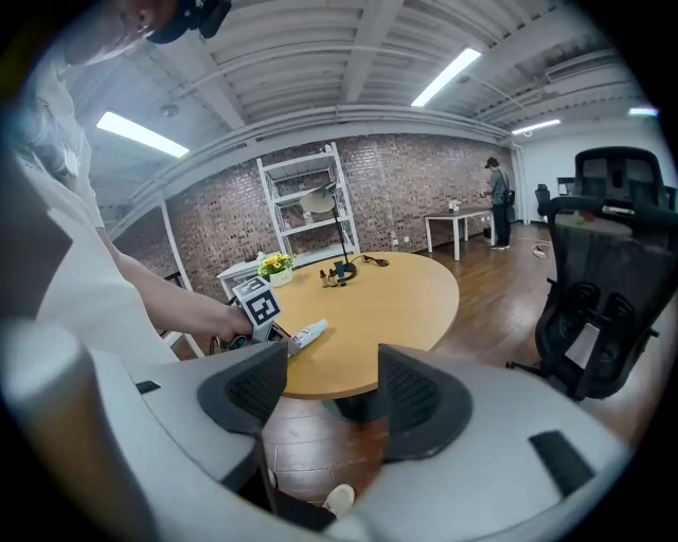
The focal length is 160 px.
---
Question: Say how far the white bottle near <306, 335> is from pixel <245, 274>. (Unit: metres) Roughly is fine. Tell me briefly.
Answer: 1.9 metres or so.

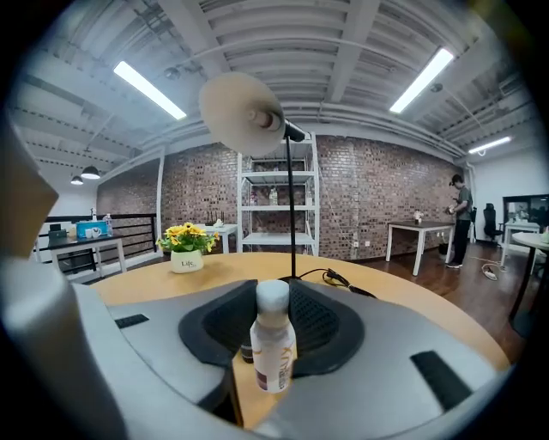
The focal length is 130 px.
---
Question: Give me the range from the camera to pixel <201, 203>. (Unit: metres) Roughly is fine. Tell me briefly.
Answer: It's roughly 2.4 metres from the lens.

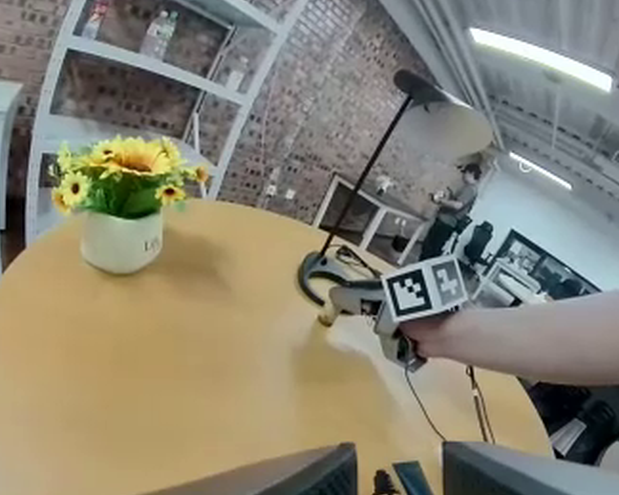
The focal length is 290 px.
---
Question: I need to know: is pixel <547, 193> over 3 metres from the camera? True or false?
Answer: true

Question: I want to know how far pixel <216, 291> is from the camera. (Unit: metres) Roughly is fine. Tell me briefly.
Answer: Close to 0.5 metres.

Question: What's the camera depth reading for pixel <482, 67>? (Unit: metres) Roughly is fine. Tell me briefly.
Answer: About 3.3 metres from the camera.

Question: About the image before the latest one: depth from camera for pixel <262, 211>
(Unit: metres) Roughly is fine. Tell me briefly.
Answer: It's 2.3 metres away.

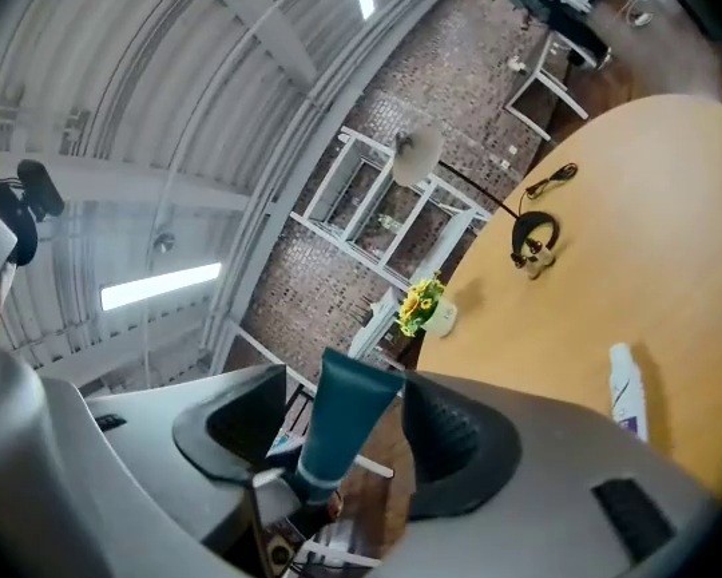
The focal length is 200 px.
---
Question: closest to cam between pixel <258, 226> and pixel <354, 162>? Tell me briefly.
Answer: Pixel <354, 162> is closer to the camera.

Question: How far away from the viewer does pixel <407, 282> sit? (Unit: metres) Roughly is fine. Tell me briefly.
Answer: About 2.4 metres from the camera.

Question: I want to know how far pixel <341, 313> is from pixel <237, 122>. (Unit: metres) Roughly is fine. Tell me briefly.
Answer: My estimate is 2.6 metres.

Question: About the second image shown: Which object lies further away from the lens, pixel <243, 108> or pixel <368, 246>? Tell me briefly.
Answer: That would be pixel <368, 246>.

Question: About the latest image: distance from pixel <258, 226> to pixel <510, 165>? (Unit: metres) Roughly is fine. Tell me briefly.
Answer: Somewhere around 3.5 metres.

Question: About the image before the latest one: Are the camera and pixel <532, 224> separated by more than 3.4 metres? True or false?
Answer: true

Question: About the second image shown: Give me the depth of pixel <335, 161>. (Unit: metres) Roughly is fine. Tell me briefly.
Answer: I'd estimate 2.1 metres.

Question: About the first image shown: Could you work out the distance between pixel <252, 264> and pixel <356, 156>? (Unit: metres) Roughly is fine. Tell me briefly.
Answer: approx 2.4 metres

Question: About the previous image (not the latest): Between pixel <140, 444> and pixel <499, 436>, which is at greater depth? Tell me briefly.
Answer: Probably pixel <499, 436>.

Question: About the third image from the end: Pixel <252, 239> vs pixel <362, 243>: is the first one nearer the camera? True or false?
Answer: true

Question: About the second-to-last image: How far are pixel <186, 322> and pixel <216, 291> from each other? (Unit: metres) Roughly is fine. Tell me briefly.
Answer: About 0.1 metres, straight-line.

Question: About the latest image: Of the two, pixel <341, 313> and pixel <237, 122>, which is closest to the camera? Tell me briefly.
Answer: That's pixel <237, 122>.

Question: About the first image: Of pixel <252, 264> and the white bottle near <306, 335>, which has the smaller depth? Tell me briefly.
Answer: Closer: the white bottle near <306, 335>

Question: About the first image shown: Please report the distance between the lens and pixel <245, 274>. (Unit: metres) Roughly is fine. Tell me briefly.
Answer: Maybe 2.0 metres.

